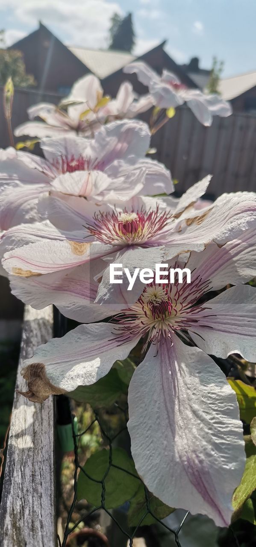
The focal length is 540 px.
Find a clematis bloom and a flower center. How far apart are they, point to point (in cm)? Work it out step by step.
Clematis bloom: pixel (83, 110), depth ≈ 45.0 cm
Flower center: pixel (163, 310), depth ≈ 25.5 cm
Offset across the image ≈ 16.3 cm
Depth offset = 45.0 − 25.5 = 19.5 cm
Distance = √(offset across the image² + depth offset²) = √(16.3² + 19.5²) = 25.4 cm
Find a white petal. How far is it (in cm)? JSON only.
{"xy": [185, 430], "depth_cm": 21.4}
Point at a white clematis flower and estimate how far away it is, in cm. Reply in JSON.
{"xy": [179, 93], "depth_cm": 54.7}
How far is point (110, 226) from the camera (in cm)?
28.4
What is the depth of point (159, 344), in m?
0.246
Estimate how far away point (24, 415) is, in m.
0.282
